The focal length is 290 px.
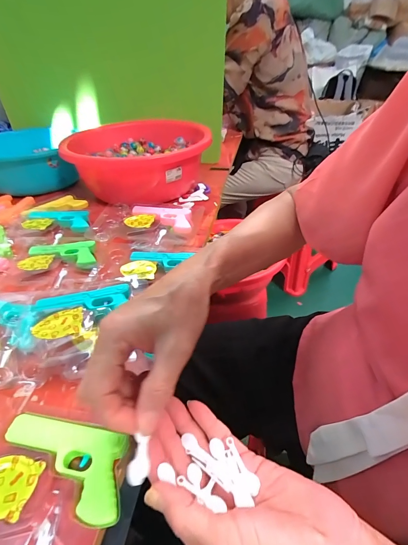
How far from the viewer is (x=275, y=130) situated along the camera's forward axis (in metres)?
0.997

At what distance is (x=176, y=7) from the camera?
36.6cm

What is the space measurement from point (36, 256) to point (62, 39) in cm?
43.4

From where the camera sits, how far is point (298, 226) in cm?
36.9

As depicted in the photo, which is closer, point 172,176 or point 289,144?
point 172,176

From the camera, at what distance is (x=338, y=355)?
333 millimetres

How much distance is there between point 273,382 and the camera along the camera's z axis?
1.518 ft

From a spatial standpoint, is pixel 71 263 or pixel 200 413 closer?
pixel 200 413

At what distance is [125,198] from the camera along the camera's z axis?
0.573 metres

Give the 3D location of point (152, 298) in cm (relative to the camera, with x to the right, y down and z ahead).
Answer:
(-3.9, 2.0, 21.8)

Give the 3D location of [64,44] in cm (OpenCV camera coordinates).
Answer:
(-27.4, -45.0, 56.9)

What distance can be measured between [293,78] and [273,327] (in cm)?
88.9

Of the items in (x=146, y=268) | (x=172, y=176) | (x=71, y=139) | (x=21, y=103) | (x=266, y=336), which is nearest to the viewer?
(x=146, y=268)

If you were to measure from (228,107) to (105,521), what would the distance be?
1091mm

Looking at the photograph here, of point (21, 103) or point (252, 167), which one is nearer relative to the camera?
point (21, 103)

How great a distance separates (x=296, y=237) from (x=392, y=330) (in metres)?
0.178

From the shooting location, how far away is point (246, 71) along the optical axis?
934 millimetres

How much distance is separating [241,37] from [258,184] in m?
0.451

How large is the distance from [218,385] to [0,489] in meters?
0.302

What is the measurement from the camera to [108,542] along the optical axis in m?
0.204

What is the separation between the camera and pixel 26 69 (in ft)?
2.183

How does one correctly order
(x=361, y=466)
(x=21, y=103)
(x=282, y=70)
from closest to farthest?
1. (x=361, y=466)
2. (x=21, y=103)
3. (x=282, y=70)

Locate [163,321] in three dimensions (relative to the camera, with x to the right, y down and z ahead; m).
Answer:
(-0.030, 0.036, 0.211)
